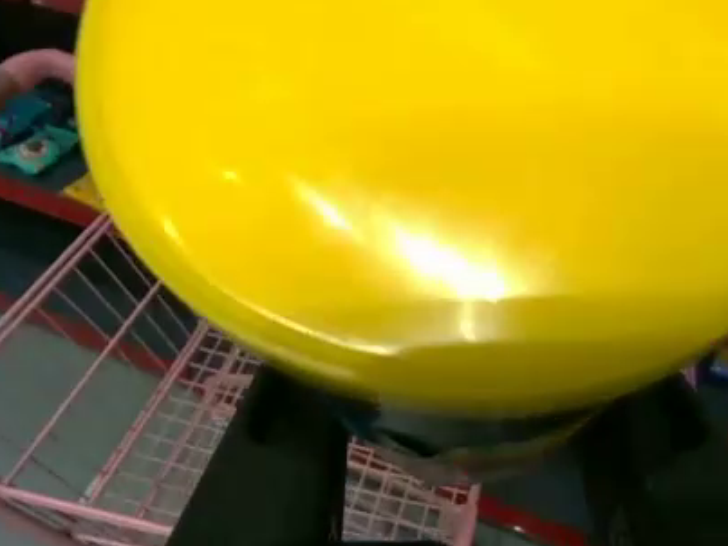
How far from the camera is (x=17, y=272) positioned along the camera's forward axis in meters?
1.76

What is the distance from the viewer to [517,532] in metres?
1.07

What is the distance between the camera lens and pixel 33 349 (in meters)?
1.56

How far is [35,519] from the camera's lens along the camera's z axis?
0.54 metres

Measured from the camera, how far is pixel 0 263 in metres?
1.78

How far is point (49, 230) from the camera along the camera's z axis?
1.81 meters

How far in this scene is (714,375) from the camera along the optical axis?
752mm
